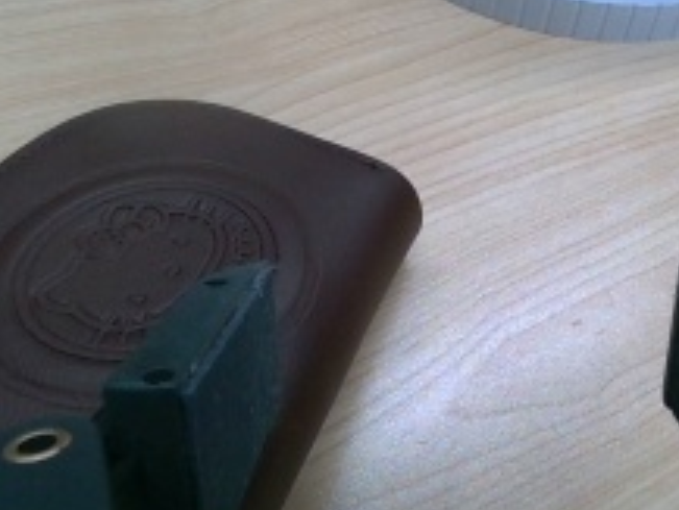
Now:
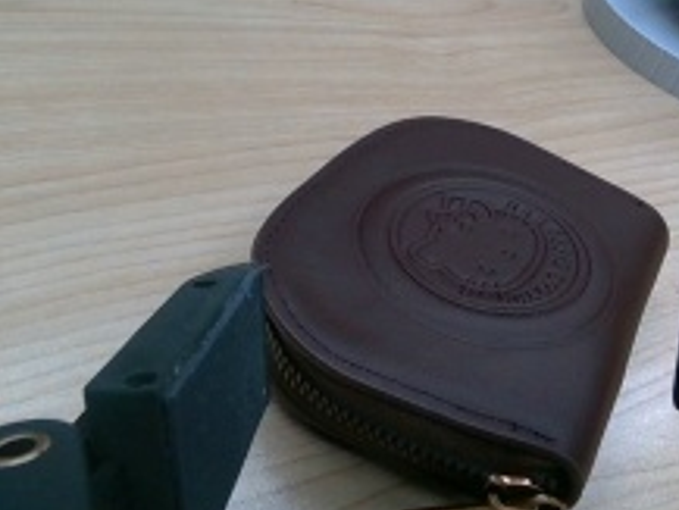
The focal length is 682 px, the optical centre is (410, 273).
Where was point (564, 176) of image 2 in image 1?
[276, 150]
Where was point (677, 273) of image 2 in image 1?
[459, 230]
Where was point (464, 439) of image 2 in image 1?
out of view
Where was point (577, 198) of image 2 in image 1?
[287, 176]
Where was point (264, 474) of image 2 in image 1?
out of view
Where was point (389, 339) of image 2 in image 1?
out of view
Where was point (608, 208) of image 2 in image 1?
[327, 180]
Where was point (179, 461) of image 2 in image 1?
on the gripper
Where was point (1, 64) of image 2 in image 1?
out of view
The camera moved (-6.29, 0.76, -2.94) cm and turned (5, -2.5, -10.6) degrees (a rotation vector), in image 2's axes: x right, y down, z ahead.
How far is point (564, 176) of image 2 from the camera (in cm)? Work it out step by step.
In image 1: (276, 150)
Lens distortion: small
With the camera's turn undone = (276, 150) rotated by (-5, 2.5, 10.6) degrees = (327, 192)
Disparity in x = 327 - 564 = -237 px
Pixels from centre = 327 - 410 = -83 px
Depth = (focal length * move right - pixels from centre * move ahead) / disparity = (682 * (-6.29) - (-83) * (-2.94)) / (-237) = (-4289.78 - 244.02) / (-237) = -4533.8 / (-237) = 19.1 cm
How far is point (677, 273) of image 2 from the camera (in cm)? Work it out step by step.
In image 1: (459, 230)
Lens distortion: small
With the camera's turn undone = (459, 230) rotated by (-5, 2.5, 10.6) degrees = (490, 302)
Disparity in x = 490 - 677 = -187 px
Pixels from centre = 490 - 410 = 80 px
Depth = (focal length * move right - pixels from centre * move ahead) / disparity = (682 * (-6.29) - 80 * (-2.94)) / (-187) = (-4289.78 - (-235.2)) / (-187) = -4054.58 / (-187) = 21.7 cm
